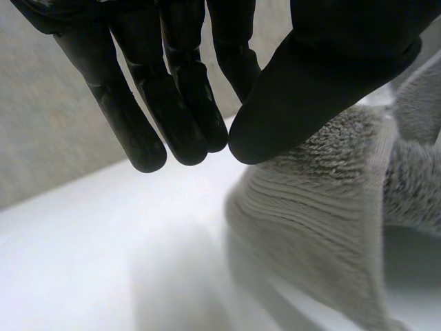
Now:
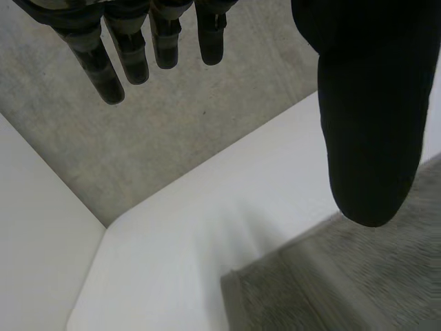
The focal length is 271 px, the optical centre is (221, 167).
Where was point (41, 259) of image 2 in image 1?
out of view
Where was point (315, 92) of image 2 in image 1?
hidden
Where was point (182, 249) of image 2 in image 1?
[50, 250]
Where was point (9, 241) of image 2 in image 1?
out of view
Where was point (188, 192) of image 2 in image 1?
[75, 197]
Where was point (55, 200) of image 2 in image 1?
out of view
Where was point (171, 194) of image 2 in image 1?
[58, 197]
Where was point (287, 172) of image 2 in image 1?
[162, 189]
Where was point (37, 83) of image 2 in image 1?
out of view
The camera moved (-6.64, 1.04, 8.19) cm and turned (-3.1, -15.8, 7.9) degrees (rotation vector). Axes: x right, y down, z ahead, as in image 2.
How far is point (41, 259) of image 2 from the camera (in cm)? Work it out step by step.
Same point in image 1: out of view, so can't triangulate
Depth ≈ 43.3 cm
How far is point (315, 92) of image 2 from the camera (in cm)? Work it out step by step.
Same point in image 1: hidden, so can't triangulate
Depth ≈ 66.2 cm
